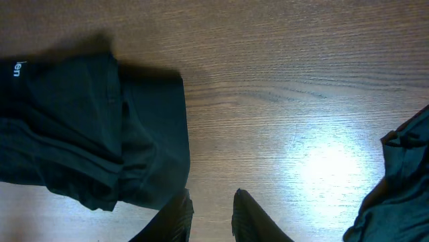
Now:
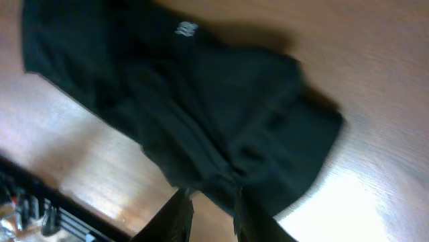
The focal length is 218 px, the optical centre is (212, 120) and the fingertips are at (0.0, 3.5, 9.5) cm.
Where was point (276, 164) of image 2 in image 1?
[158, 145]
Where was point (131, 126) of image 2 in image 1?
[34, 175]
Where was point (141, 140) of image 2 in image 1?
[44, 182]
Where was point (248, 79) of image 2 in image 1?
[81, 87]
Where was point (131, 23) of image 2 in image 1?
out of view
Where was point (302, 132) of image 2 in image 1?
[150, 108]
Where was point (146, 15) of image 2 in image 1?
out of view
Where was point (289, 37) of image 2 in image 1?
[105, 34]
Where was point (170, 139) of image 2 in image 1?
[66, 169]
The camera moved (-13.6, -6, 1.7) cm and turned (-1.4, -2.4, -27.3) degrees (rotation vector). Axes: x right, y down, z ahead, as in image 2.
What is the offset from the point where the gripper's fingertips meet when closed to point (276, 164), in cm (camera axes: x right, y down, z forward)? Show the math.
Match in image 1: (158, 145)
Lens distortion: small
With the camera's turn undone = (158, 145) rotated by (1.4, 2.4, 27.3) degrees = (163, 114)
Parallax in x = 163 - 276 = -113 px
Pixels from centre = 163 - 212 = -49 px
Depth = (focal length * move right - pixels from centre * move ahead) / parallax = (218 * (-13.6) - (-49) * 1.7) / (-113) = (-2964.8 - (-83.3)) / (-113) = -2881.5 / (-113) = 25.5 cm
Right of the camera = (x - centre x) * depth / focal length = (276 - 212) * 25.5 / 218 = 7.5 cm
Down from the camera = (y - centre y) * depth / focal length = (164 - 120) * 25.5 / 218 = 5.1 cm
Offset = (right, down, depth) - fingertips = (7.5, 5.1, 25.5) - (0.0, 3.5, 9.5) = (7.5, 1.6, 16.0) cm
Between the fingers? no
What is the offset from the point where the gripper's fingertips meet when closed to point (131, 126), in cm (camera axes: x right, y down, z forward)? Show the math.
Match in image 1: (34, 175)
Lens distortion: small
With the camera's turn undone = (34, 175) rotated by (1.4, 2.4, 27.3) degrees = (45, 85)
Parallax in x = 45 - 131 = -86 px
Pixels from centre = 45 - 212 = -167 px
Depth = (focal length * move right - pixels from centre * move ahead) / parallax = (218 * (-13.6) - (-167) * 1.7) / (-86) = (-2964.8 - (-283.9)) / (-86) = -2680.9 / (-86) = 31.2 cm
Right of the camera = (x - centre x) * depth / focal length = (131 - 212) * 31.2 / 218 = -11.6 cm
Down from the camera = (y - centre y) * depth / focal length = (126 - 120) * 31.2 / 218 = 0.9 cm
Offset = (right, down, depth) - fingertips = (-11.6, 0.9, 31.2) - (0.0, 3.5, 9.5) = (-11.6, -2.6, 21.7) cm
Between the fingers? no
